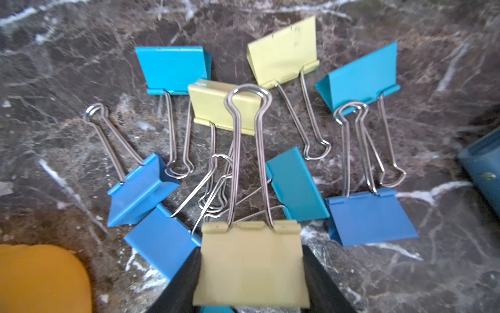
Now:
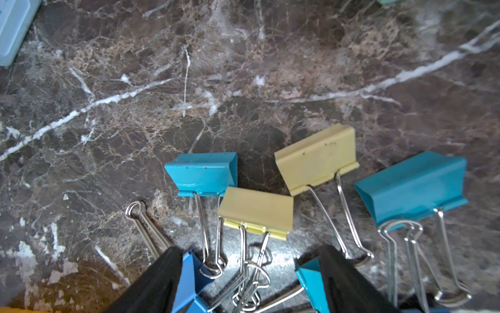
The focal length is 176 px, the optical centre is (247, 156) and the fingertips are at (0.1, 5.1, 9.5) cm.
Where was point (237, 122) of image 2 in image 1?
[213, 27]
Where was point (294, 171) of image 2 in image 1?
[264, 60]
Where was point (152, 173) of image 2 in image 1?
[119, 76]
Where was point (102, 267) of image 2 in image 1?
[46, 184]
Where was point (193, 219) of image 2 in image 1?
[161, 123]
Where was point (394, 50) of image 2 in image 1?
out of view
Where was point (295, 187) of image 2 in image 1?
[265, 82]
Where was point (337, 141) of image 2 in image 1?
[301, 28]
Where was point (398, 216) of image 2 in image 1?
[350, 101]
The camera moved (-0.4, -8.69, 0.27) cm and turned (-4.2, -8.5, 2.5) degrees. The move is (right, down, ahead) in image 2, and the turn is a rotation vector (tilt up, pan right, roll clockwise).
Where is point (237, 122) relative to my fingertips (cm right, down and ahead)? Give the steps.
In image 1: (213, 27)
Lens distortion: small
Corrected for the turn = (213, 27) rotated by (4.2, 8.5, -2.5) degrees = (232, 10)
Disparity in y = 10 - 122 = -112 px
Pixels from centre = 10 - 156 = -146 px
Depth = (focal length * move down - pixels from centre * move ahead) / disparity = (176 * (-8.69) - (-146) * 0.27) / (-112) = (-1529.44 - (-39.42)) / (-112) = -1490.02 / (-112) = 13.3 cm
Right of the camera ≈ -0.8 cm
Down from the camera ≈ -2.4 cm
Offset = (right, down, depth) - fingertips = (-0.8, -2.4, 13.3) - (0.1, 5.1, 9.5) = (-0.9, -7.5, 3.8) cm
Would the fingertips close on that exact spot? no
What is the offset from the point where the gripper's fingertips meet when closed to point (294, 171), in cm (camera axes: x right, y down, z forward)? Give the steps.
In image 1: (264, 60)
Lens distortion: small
Corrected for the turn = (264, 60) rotated by (4.2, 8.5, -2.5) degrees = (287, 39)
Disparity in y = 39 - 171 = -132 px
Pixels from centre = 39 - 156 = -117 px
Depth = (focal length * move down - pixels from centre * move ahead) / disparity = (176 * (-8.69) - (-117) * 0.27) / (-132) = (-1529.44 - (-31.59)) / (-132) = -1497.85 / (-132) = 11.3 cm
Right of the camera = (x - centre x) * depth / focal length = (294 - 247) * 11.3 / 176 = 3.0 cm
Down from the camera = (y - centre y) * depth / focal length = (171 - 156) * 11.3 / 176 = 1.0 cm
Offset = (right, down, depth) - fingertips = (3.0, 1.0, 11.3) - (0.1, 5.1, 9.5) = (2.9, -4.1, 1.8) cm
Would the fingertips close on that exact spot? no
